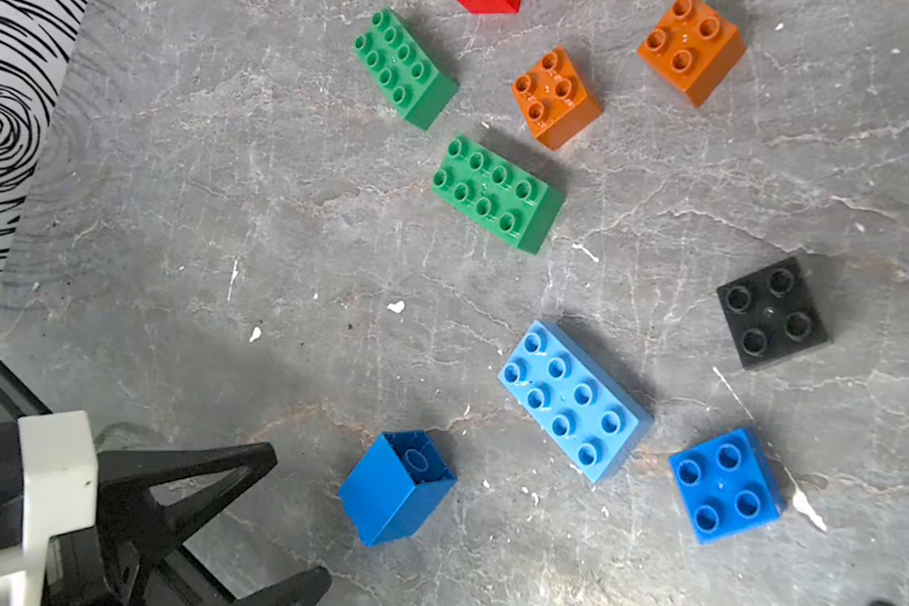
Next: the green brick @ <504, 199> or the black square @ <767, 305>, which is closer to the camera?
A) the black square
B) the green brick
A
